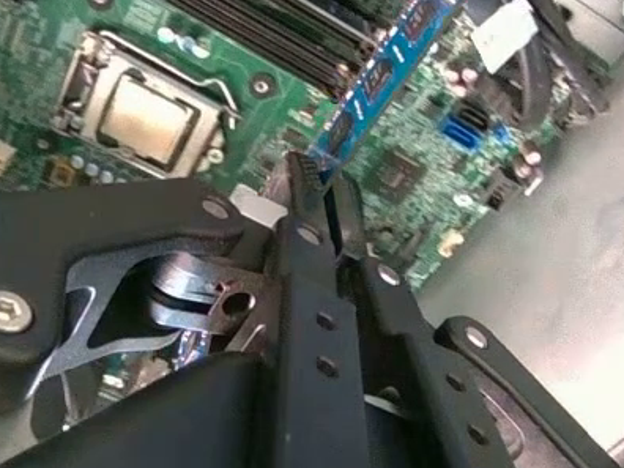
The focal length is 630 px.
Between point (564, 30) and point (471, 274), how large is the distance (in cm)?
12.6

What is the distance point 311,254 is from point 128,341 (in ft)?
0.126

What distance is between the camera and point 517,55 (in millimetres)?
194

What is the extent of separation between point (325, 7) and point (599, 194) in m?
0.125

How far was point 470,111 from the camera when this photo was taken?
0.874ft

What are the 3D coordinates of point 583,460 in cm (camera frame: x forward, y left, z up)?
(10.2, -4.3, -3.6)

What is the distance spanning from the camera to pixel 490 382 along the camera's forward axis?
0.115 meters

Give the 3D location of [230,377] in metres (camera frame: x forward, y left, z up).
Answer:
(0.086, 0.011, -0.020)

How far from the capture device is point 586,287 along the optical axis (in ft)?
0.741

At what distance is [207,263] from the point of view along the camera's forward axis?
116 millimetres

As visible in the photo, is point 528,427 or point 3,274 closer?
point 3,274

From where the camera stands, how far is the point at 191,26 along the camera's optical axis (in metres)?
0.256

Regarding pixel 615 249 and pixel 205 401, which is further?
pixel 615 249

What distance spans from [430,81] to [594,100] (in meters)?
0.068

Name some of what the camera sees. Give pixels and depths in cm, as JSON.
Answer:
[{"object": "ram", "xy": [393, 54], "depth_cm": 15.8}]

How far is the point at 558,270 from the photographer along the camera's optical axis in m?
0.244

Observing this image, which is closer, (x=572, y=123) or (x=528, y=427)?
(x=528, y=427)

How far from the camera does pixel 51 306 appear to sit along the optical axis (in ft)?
0.253
